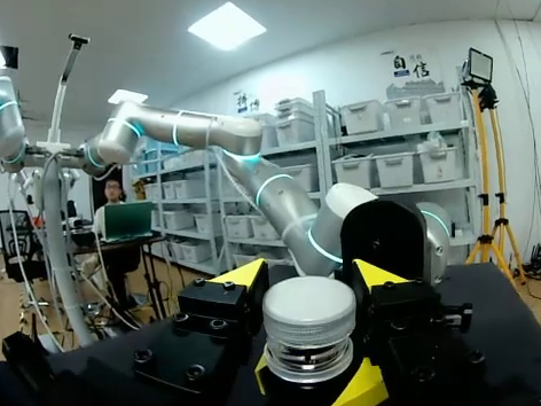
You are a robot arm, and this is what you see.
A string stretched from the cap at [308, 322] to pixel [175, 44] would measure 295 cm.
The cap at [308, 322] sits 8 cm from the camera.
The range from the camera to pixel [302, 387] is 8 cm.
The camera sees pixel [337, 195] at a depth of 35 cm.
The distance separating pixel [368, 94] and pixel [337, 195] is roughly 210 cm.
